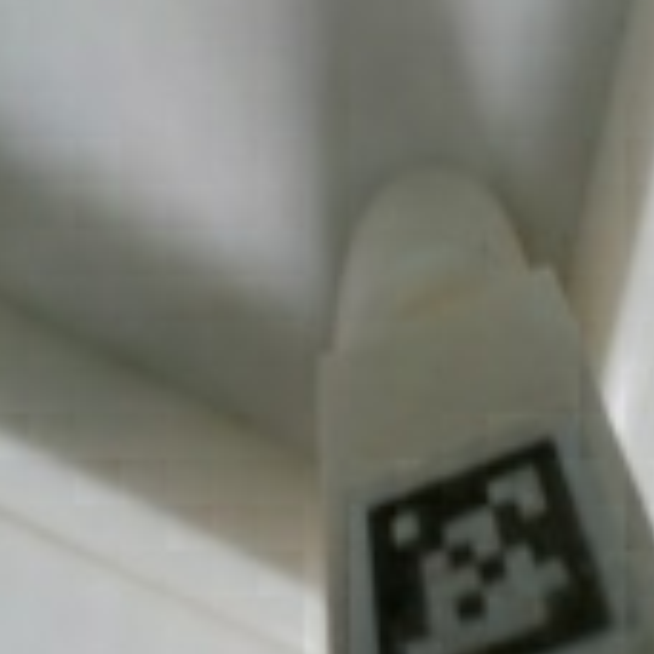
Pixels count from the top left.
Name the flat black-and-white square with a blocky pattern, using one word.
marker
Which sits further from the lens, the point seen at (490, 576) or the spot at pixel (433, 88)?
The spot at pixel (433, 88).
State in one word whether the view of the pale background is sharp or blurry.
blurry
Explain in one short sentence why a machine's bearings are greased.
Grease reduces friction and wear between the moving parts.
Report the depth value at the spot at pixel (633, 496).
8.4 centimeters.
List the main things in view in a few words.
pale round-tipped piece, square patterned tag, pale surfaces
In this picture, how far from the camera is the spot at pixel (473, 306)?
11.1 centimeters.
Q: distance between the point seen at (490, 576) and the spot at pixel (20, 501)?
7.5 centimeters.
